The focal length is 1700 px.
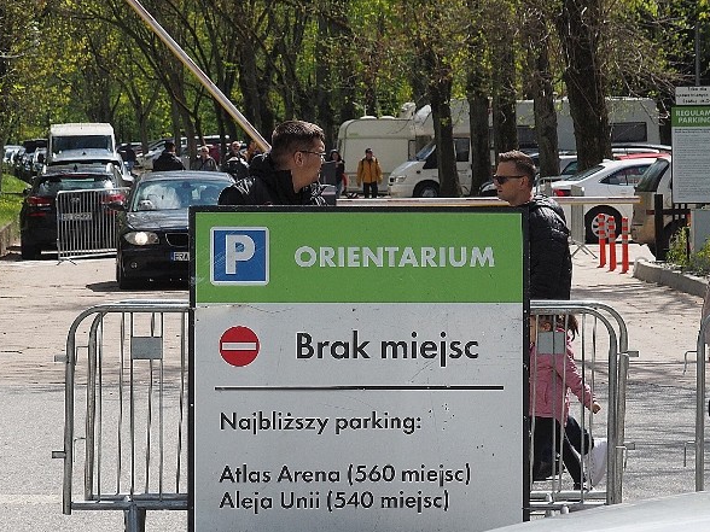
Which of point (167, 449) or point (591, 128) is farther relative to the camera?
point (591, 128)

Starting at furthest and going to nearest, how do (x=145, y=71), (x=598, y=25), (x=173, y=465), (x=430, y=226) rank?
1. (x=145, y=71)
2. (x=598, y=25)
3. (x=173, y=465)
4. (x=430, y=226)

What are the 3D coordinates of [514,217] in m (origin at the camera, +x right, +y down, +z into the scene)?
(0.65, -0.20, 6.87)

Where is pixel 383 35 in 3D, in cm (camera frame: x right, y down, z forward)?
(64, -518, 3810)

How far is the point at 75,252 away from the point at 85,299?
9.02 m

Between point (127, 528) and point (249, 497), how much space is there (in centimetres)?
61

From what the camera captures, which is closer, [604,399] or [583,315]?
[583,315]

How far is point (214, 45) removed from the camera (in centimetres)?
5761

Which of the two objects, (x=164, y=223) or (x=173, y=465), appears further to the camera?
(x=164, y=223)

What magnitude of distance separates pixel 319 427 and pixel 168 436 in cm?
369

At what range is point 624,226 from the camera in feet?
96.9

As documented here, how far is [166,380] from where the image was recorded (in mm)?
13655

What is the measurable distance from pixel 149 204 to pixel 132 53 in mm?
50722

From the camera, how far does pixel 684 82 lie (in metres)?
50.4

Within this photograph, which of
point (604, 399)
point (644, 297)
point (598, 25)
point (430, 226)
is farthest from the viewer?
point (598, 25)

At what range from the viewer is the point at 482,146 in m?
40.1

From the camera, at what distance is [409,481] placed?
22.7ft

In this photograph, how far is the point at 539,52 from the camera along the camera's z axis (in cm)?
2897

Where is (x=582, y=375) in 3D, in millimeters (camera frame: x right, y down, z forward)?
(1055, 509, 7872)

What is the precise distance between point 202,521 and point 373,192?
42.0 metres

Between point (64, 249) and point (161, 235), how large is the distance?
8114 mm

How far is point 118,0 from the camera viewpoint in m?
57.6

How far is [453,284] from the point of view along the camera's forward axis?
6.86m
